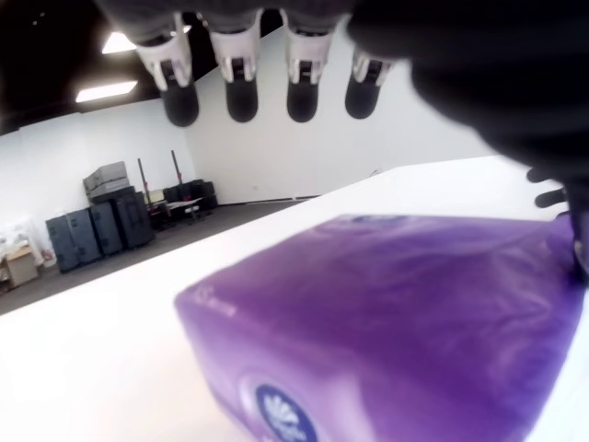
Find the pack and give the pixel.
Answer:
[397, 313]

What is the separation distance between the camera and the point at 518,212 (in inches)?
14.50
